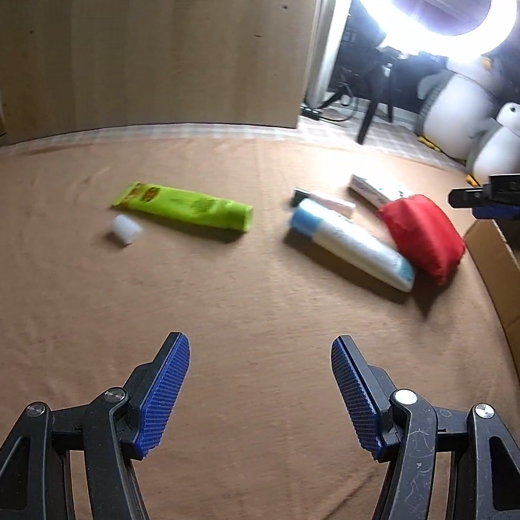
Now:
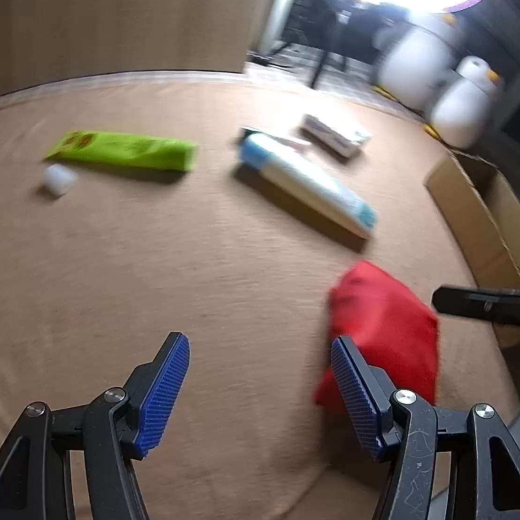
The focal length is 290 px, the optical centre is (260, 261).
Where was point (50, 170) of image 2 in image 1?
[117, 219]
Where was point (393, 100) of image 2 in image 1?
[437, 150]
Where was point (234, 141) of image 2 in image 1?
[286, 202]
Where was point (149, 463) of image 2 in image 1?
[190, 482]
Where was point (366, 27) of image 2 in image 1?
[411, 76]
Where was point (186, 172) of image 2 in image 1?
[243, 232]
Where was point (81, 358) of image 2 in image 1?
hidden
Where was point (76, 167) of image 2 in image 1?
[142, 219]
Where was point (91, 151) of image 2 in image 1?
[156, 205]
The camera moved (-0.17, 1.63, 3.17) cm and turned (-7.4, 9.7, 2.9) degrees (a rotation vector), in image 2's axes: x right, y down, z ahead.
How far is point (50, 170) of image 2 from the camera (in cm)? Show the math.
In image 1: (117, 219)
Lens distortion: too large to triangulate
Estimated depth ≈ 20.1 cm
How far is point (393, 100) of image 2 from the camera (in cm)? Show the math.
In image 1: (437, 150)
Lens distortion: too large to triangulate
Estimated depth ≈ 49.9 cm
